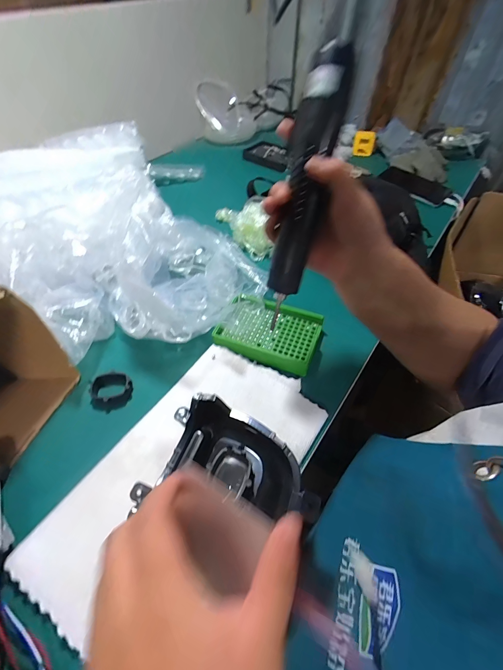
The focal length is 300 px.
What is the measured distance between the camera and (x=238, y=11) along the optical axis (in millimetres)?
893

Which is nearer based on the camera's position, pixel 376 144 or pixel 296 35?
pixel 376 144

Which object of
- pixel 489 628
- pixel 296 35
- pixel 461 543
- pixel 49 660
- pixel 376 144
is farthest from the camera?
pixel 296 35

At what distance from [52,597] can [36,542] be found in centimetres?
4.9

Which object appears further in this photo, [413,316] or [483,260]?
[483,260]

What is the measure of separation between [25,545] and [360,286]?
0.400m

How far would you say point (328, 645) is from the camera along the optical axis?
24.7cm

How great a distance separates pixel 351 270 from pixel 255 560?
238 millimetres

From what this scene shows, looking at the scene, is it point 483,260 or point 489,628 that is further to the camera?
point 483,260

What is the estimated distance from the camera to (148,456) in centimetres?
33.1

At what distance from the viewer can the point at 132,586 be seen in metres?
0.141

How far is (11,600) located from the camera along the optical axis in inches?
9.92

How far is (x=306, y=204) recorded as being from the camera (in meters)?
0.261

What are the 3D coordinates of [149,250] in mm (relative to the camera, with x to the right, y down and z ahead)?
(-151, -125, 439)

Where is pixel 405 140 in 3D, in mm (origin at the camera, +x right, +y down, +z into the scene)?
(393, -499, 761)

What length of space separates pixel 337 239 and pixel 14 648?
0.432 metres

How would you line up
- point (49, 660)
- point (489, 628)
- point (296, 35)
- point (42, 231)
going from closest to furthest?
point (489, 628) → point (49, 660) → point (42, 231) → point (296, 35)

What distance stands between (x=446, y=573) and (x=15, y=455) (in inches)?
16.74

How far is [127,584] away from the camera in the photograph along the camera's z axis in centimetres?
14.2

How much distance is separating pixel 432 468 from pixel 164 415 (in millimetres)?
277

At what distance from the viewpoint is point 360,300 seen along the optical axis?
0.993 ft

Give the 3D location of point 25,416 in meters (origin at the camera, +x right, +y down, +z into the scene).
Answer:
(-0.279, 0.101, 0.367)

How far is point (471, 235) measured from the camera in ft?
2.495
